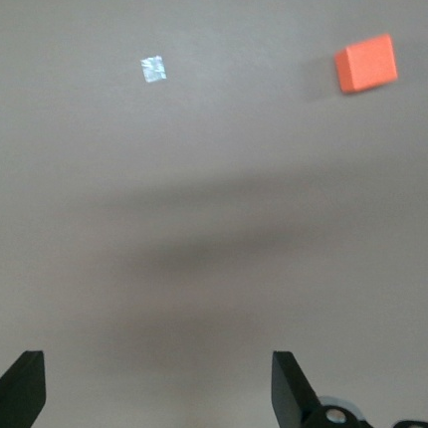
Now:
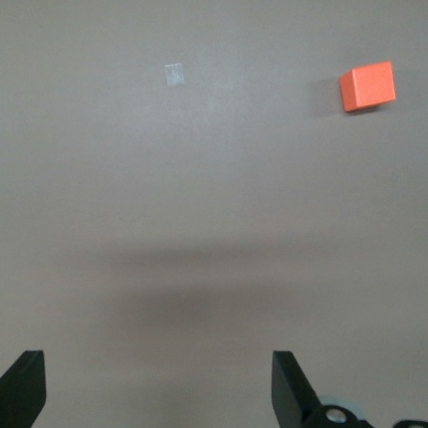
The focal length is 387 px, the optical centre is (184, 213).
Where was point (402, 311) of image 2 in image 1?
[412, 294]
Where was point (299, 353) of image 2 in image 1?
[308, 344]
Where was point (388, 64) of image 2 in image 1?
[386, 37]
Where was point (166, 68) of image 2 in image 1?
[144, 62]
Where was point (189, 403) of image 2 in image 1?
[202, 398]
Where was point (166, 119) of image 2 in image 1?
[150, 119]
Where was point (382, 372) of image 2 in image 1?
[394, 355]
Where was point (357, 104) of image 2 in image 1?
[355, 85]
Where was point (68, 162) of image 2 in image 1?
[51, 173]
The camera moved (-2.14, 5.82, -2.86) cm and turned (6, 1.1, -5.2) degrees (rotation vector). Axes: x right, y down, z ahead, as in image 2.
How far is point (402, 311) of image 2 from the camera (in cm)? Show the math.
Same point in image 1: (412, 294)
Lens distortion: small
With the camera's turn undone = (412, 294) rotated by (-6, -1.1, 5.2) degrees = (399, 357)
Disparity in y = 357 - 311 = 46 px
Pixels from centre = 357 - 213 = 144 px
Depth = (focal length × move down - pixels from centre × move ahead) / disparity = (387 × 5.82 - 144 × (-2.86)) / 46 = (2252.34 - (-411.84)) / 46 = 2664.18 / 46 = 57.9 cm
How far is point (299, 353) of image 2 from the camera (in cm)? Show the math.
Same point in image 1: (308, 344)
Lens distortion: small
With the camera's turn undone = (308, 344) rotated by (-6, -1.1, 5.2) degrees = (290, 401)
Disparity in y = 401 - 353 = 48 px
Pixels from centre = 401 - 213 = 188 px
Depth = (focal length × move down - pixels from centre × move ahead) / disparity = (387 × 5.82 - 188 × (-2.86)) / 48 = (2252.34 - (-537.68)) / 48 = 2790.02 / 48 = 58.1 cm
